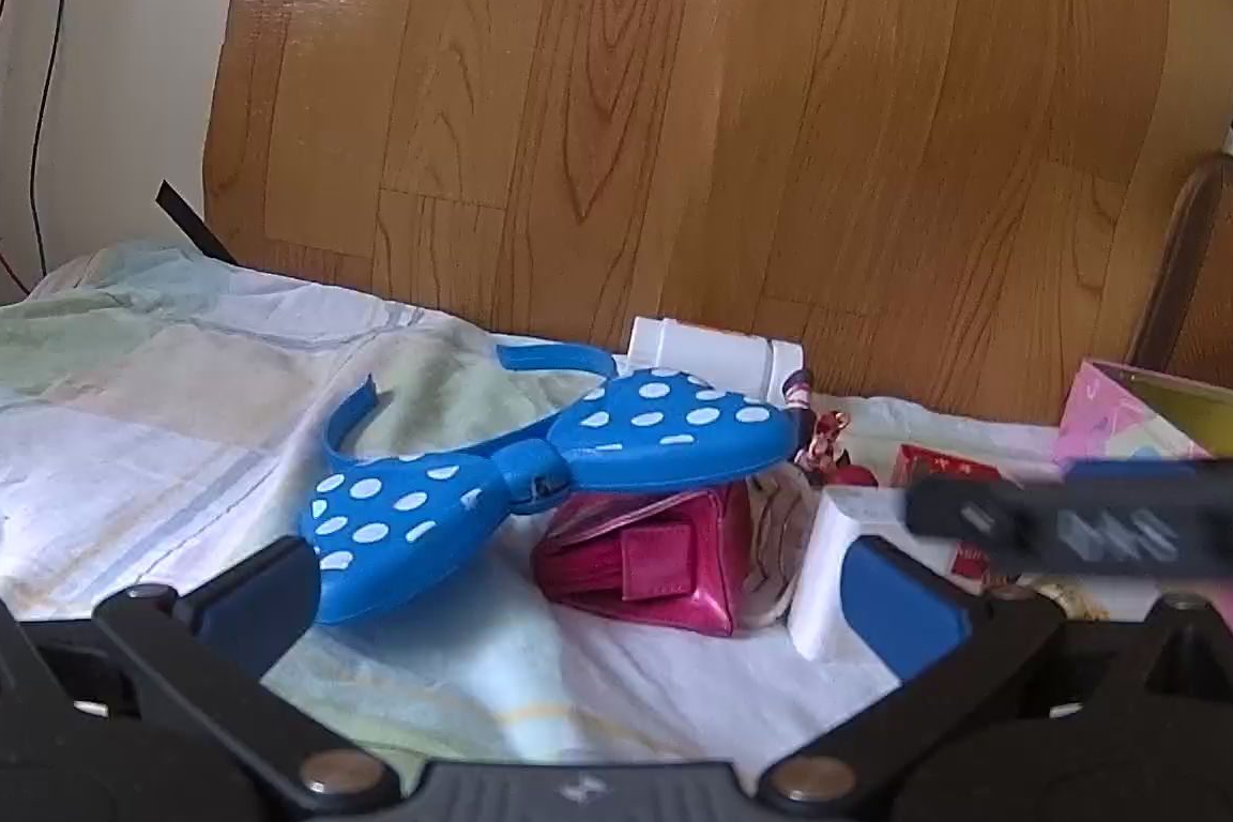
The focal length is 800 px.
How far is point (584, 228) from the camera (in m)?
0.519
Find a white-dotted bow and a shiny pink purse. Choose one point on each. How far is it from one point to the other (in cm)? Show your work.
White-dotted bow: pixel (488, 492), depth ≈ 23.4 cm
Shiny pink purse: pixel (659, 562), depth ≈ 25.3 cm
Offset in the image plane ≈ 5.9 cm
Depth offset = 25.3 - 23.4 = 1.9 cm
Straight-line distance = sqrt(offset in the image plane^2 + depth offset^2) = sqrt(5.9^2 + 1.9^2) = 6.2 cm
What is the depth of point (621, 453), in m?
0.239
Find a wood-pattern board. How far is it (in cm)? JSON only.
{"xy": [703, 43], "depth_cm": 47.5}
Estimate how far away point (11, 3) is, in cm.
48.8
